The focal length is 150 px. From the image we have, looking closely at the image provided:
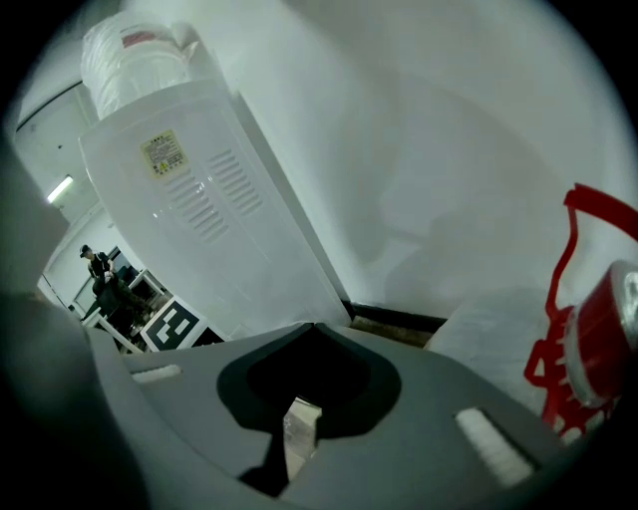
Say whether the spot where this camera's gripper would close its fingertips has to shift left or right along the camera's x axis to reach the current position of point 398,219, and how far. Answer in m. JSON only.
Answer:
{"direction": "right", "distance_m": 0.143}

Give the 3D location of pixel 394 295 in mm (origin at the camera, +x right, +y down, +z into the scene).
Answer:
(205, 116, 381)

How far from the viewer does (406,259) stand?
0.936 ft

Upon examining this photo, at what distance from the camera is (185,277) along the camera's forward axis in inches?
7.51

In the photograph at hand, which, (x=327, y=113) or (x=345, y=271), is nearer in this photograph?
(x=327, y=113)

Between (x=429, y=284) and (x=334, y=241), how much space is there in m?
0.24

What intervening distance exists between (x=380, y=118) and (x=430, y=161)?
0.09 metres

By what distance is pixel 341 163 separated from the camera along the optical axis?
22.4 cm

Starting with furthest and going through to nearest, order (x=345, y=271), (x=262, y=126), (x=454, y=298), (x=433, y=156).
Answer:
1. (x=345, y=271)
2. (x=454, y=298)
3. (x=262, y=126)
4. (x=433, y=156)

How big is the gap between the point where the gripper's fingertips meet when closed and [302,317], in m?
0.29

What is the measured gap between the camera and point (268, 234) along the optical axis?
0.29 m

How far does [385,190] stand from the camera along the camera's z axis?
218 mm

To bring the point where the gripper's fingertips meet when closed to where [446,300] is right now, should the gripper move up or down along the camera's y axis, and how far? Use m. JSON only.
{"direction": "down", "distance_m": 0.062}

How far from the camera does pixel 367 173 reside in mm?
214

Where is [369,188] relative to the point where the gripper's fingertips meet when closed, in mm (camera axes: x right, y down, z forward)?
(88, -159, 123)

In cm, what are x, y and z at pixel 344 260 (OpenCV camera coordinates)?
(6.5, 2.0, 39.0)

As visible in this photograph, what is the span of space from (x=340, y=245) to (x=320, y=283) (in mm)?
122

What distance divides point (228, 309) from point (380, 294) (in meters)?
0.38

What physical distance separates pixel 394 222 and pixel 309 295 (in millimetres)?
264

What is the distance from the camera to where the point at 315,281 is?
1.288 feet

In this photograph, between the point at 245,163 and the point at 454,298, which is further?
the point at 454,298

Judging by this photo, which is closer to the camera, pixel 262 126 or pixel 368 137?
pixel 368 137

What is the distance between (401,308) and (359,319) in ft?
0.63

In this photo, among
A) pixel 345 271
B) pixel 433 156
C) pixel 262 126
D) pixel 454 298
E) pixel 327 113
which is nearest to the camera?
pixel 433 156

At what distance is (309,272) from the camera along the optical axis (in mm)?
374

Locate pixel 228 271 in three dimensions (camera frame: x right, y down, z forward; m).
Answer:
(-0.160, 0.032, 0.241)

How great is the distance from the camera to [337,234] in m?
0.34
